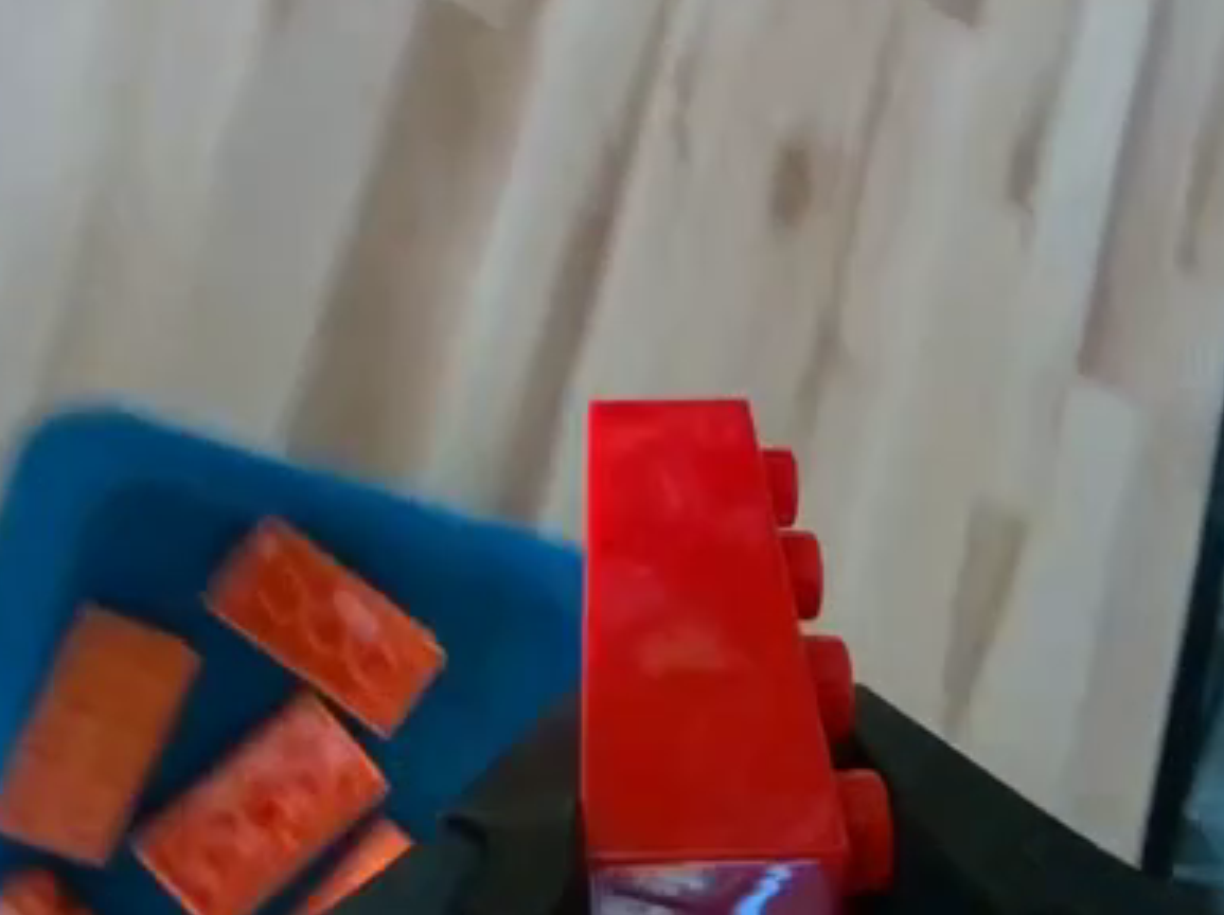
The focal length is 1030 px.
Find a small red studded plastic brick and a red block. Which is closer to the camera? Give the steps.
Small red studded plastic brick: at (255, 821), depth ~ 29.5 cm
Red block: at (723, 859), depth ~ 7.6 cm
Depths: 7.6 < 29.5
Answer: red block
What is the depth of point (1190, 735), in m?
0.47
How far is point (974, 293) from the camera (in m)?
0.43
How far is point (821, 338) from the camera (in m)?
0.40
